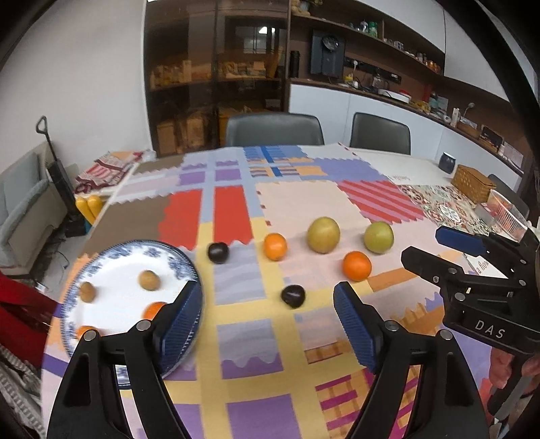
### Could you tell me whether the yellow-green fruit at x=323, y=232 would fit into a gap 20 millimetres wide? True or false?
False.

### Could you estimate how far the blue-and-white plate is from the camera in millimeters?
201 millimetres.

